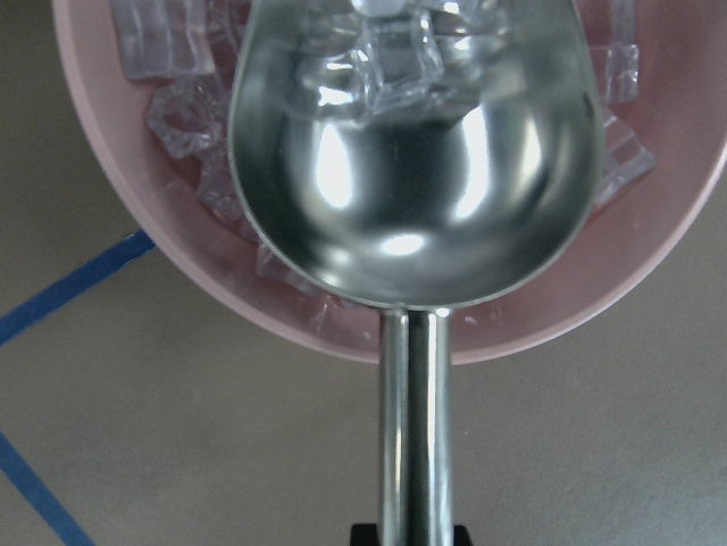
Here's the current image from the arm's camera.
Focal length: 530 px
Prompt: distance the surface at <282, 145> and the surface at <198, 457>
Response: Looks like 0.169 m.

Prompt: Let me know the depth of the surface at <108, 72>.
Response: The surface at <108, 72> sits about 0.149 m away.

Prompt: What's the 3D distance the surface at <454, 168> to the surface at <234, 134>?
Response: ~0.057 m

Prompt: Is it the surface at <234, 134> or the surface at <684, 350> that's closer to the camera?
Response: Pretty sure it's the surface at <234, 134>.

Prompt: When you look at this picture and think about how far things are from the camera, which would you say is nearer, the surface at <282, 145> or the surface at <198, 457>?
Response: the surface at <282, 145>

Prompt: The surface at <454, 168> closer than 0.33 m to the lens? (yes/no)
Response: yes

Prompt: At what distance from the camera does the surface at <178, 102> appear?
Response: Somewhere near 0.168 m.

